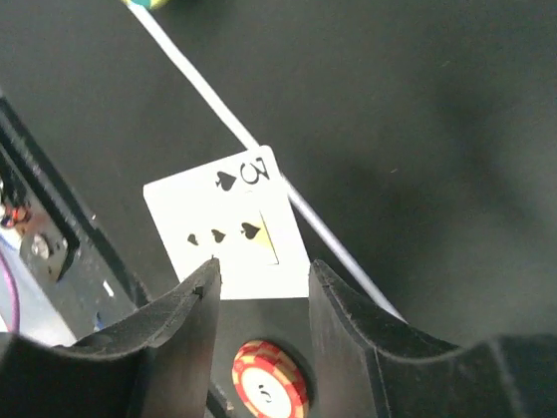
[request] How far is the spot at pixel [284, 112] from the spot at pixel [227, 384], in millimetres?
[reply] 158 millimetres
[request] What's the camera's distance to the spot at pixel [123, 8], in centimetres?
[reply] 16.5 centimetres
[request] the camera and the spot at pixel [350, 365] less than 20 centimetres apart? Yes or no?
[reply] yes
